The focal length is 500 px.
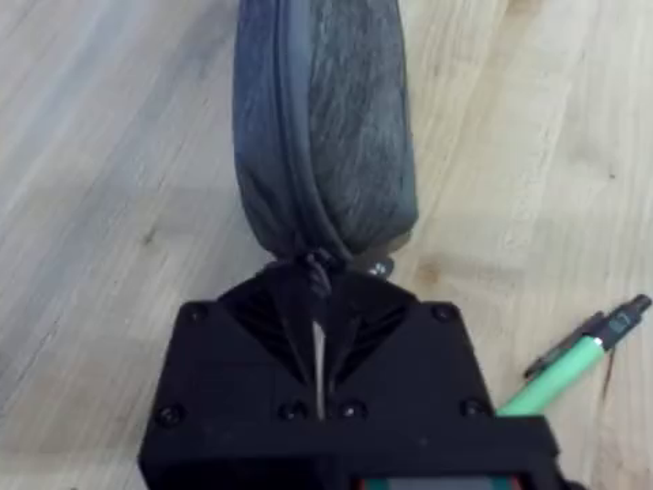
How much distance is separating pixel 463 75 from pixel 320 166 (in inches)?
5.54

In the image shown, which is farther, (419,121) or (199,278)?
(419,121)

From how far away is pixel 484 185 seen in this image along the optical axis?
0.798 ft

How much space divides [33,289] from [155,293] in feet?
0.179

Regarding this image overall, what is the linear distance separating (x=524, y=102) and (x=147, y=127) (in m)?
0.195

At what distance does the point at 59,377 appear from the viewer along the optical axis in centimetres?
20.6

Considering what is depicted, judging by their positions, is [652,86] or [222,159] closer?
[222,159]

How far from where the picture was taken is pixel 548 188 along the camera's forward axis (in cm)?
24.4

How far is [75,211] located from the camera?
23.2 centimetres

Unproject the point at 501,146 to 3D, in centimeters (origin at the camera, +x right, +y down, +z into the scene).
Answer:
(8.8, -5.0, 25.2)

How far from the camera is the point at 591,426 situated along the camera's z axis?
0.678 feet

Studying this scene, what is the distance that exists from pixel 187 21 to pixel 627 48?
244 millimetres

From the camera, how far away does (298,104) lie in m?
0.156

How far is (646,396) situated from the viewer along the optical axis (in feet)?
0.695

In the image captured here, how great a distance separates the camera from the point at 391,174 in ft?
0.635

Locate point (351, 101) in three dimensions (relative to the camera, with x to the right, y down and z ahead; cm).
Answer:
(0.8, -4.9, 16.9)

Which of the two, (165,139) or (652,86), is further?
(652,86)
